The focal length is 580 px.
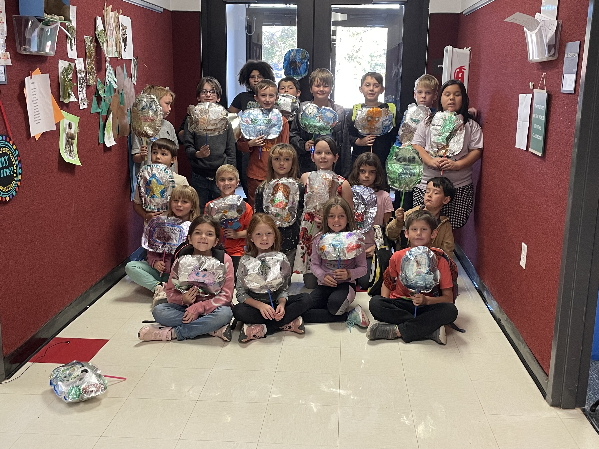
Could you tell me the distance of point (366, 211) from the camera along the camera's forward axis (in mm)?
3771

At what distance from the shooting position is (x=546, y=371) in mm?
2635

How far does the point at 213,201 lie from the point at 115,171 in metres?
0.84

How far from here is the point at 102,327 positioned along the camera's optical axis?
330cm

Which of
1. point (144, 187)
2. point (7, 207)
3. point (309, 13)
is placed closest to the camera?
point (7, 207)

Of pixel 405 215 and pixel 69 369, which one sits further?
pixel 405 215

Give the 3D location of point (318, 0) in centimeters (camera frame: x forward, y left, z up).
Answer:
(526, -17, 203)

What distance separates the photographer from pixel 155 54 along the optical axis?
490cm

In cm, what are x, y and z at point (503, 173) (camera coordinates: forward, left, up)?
(351, -123, 31)

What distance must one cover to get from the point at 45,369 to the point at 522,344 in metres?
2.38

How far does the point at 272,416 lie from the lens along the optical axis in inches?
95.2

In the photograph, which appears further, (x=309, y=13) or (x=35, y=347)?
(x=309, y=13)

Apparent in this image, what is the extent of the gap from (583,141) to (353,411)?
1.44m

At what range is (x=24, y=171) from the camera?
2863mm

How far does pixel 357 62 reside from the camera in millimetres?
5613

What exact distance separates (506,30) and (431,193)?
109cm

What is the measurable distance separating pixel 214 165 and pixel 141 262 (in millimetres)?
903

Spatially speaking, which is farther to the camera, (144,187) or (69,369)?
(144,187)

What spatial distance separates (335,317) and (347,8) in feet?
10.5

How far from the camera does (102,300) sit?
3.72 meters

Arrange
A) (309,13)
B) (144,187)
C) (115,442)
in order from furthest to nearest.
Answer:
(309,13) > (144,187) > (115,442)

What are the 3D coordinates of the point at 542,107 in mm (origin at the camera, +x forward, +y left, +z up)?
(2791, -1168, 561)

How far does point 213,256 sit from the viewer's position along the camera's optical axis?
10.9 feet
